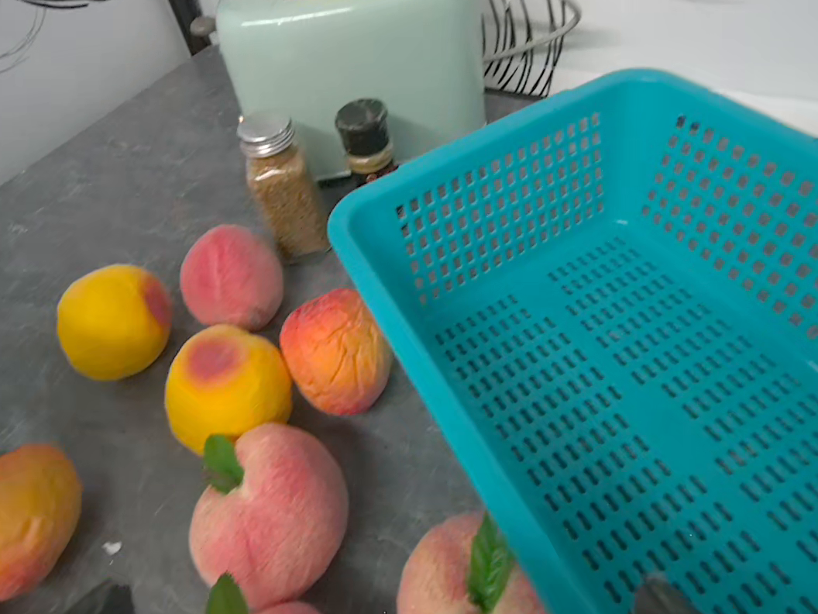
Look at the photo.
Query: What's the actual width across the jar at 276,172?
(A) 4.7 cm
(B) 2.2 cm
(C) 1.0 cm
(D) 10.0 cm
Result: (A)
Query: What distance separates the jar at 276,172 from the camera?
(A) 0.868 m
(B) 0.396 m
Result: (B)
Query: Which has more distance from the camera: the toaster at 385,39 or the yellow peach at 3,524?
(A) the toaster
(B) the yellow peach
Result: (A)
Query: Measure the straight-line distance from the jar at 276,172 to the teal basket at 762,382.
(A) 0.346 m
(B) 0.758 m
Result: (A)
